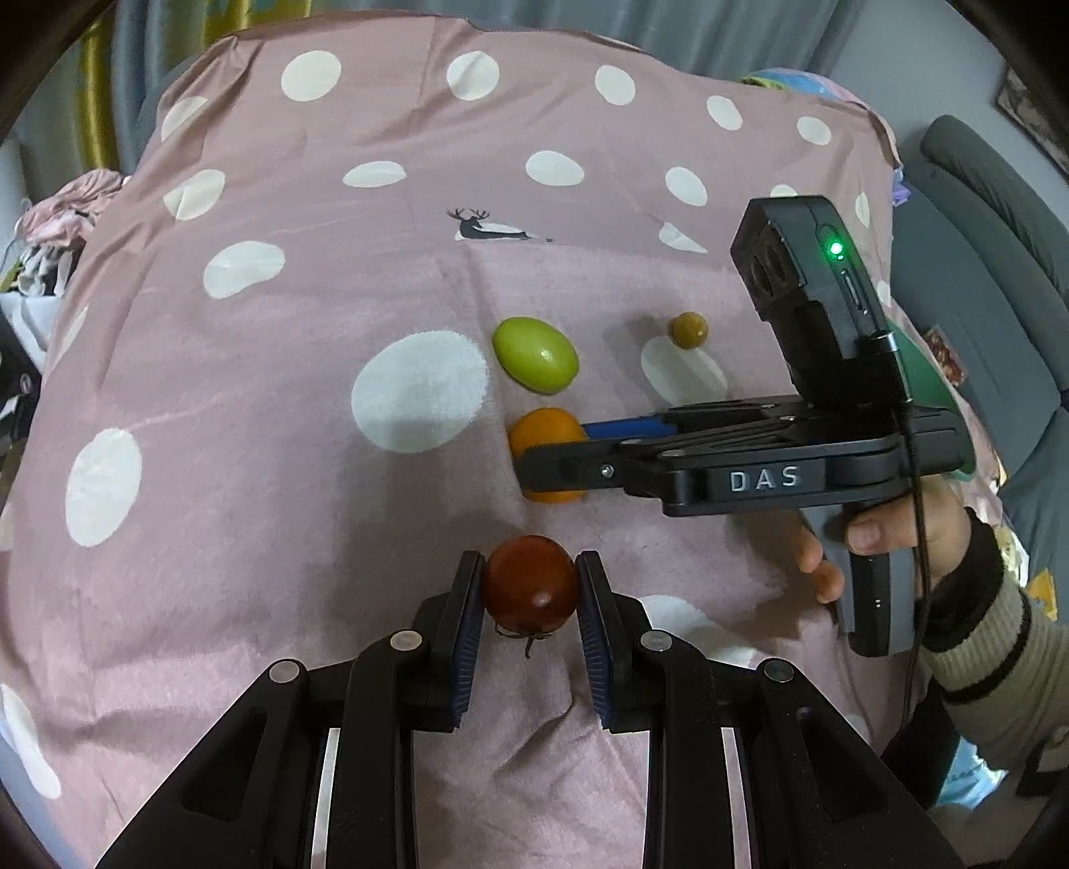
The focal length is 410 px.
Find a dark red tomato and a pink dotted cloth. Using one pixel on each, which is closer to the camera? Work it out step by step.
Dark red tomato: at (532, 580), depth ≈ 10.6 cm
Pink dotted cloth: at (268, 468), depth ≈ 16.6 cm
Compare the depths: 10.6 < 16.6
Answer: dark red tomato
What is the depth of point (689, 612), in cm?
18.5
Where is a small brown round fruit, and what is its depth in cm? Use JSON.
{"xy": [689, 329], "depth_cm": 27.4}
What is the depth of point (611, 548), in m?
0.195
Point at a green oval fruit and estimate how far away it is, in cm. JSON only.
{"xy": [535, 353], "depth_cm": 21.1}
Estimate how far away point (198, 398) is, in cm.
17.4
